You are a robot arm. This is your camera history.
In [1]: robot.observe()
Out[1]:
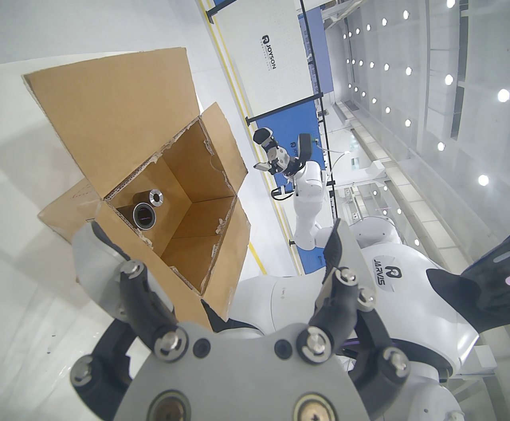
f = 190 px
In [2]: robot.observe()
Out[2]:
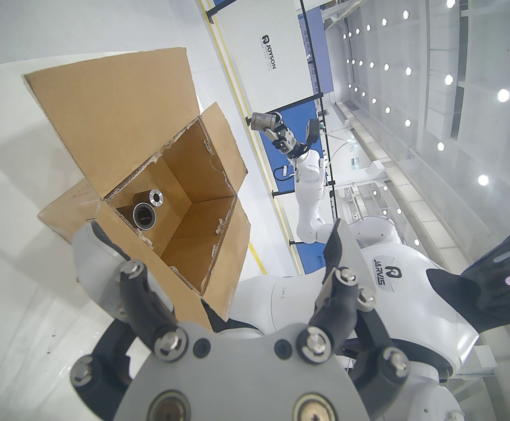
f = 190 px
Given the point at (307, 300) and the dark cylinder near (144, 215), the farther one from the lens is the point at (307, 300).
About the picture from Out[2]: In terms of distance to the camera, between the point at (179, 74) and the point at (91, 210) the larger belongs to the point at (179, 74).
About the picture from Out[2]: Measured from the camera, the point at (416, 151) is 191.9 inches away.
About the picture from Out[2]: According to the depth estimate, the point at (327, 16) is 177.6 inches from the camera.
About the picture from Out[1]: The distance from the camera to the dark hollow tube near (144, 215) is 14.2 inches.
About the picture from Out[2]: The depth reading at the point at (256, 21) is 85.0 inches.
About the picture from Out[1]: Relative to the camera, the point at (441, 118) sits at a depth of 153.0 inches.
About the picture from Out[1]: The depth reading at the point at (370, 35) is 195.9 inches.
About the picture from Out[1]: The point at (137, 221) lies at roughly 13.5 inches from the camera.
